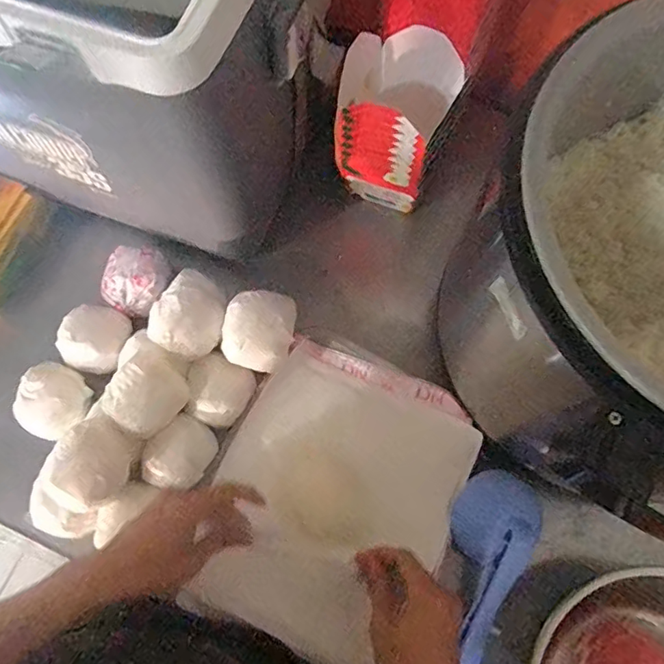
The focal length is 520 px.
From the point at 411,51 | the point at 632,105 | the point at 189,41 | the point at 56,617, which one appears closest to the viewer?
the point at 189,41

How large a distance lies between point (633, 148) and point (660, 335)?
6.85 inches

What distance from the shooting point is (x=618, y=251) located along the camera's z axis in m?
0.476

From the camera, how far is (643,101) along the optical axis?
1.533ft

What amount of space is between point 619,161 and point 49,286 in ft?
2.179

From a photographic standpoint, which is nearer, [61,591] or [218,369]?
[61,591]

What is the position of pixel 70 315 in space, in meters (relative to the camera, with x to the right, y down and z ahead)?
(-0.302, -0.019, 0.600)

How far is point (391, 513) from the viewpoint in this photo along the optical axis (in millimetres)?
537

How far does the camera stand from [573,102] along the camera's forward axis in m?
0.496

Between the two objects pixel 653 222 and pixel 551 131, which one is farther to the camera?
pixel 551 131

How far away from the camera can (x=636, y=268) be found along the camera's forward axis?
463 mm

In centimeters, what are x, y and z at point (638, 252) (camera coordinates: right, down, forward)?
(27.4, -7.1, 46.4)

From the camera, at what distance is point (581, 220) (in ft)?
1.634

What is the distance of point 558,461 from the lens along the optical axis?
512 millimetres

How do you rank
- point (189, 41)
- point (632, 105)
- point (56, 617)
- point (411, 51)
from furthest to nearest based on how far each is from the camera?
1. point (411, 51)
2. point (632, 105)
3. point (56, 617)
4. point (189, 41)

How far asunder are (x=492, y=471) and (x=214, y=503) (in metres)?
0.282

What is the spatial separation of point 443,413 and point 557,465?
4.86 inches

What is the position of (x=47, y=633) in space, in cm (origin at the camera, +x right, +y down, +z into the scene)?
(-23.0, 24.4, 42.0)

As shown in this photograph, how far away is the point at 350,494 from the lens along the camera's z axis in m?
0.553

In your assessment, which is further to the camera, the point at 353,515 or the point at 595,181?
the point at 353,515

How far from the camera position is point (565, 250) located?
1.660 feet

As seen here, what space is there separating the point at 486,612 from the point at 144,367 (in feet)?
1.345

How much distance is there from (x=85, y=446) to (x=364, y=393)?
11.62 inches
